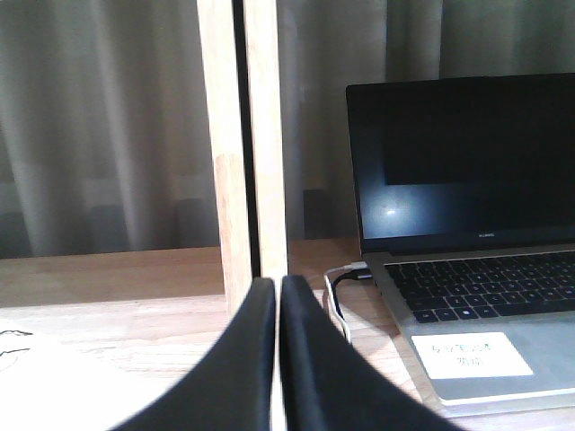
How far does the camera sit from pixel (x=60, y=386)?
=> Approximately 360 mm
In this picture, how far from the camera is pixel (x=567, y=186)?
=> Approximately 536 mm
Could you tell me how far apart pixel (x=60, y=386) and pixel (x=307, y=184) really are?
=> Approximately 402 mm
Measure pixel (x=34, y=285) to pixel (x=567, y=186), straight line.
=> Approximately 643 mm
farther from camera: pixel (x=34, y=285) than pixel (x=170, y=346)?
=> Yes
